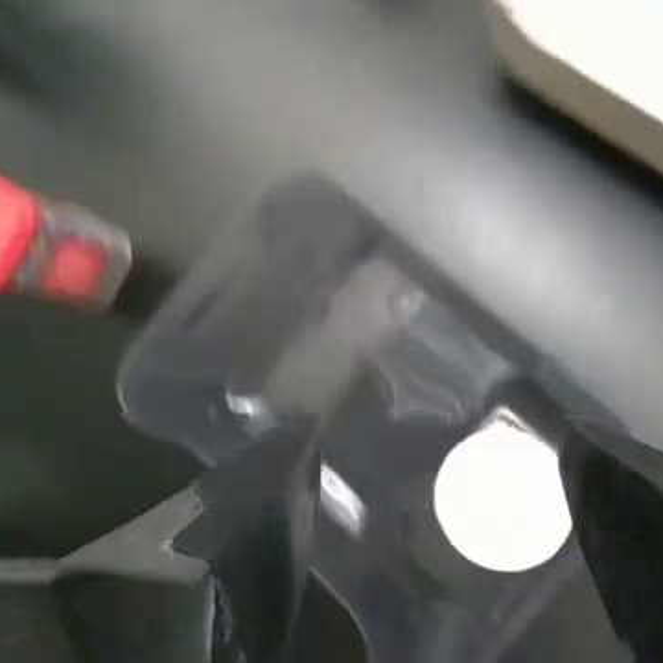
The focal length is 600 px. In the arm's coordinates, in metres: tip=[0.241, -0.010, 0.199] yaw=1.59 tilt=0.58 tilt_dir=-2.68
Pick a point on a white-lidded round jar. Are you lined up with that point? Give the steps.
White-lidded round jar: pixel (501, 498)
Going straight down, the gripper lands at: (491, 431)
Error right in the picture ≈ 0.003 m
Error up in the picture ≈ -0.020 m
Picture right, in the arm's axes = (cos(yaw), sin(yaw)) = (cos(1.59), sin(1.59)) = (-0.019, 1.000)
Picture up, in the arm's axes = (-sin(yaw), cos(yaw)) = (-1.000, -0.019)
Move = error right × picture right + error up × picture up = 0.003 × (-0.019, 1.000) + (-0.020) × (-1.000, -0.019) = (0.020, 0.003) m
New position = tip + move = (0.241, -0.010) + (0.020, 0.003) = (0.261, -0.007) m
Length of the move = √(0.020² + 0.003²) = 0.02022 m
Lined up (within 0.02 m)? 0.02022 ≥ 0.02, so no
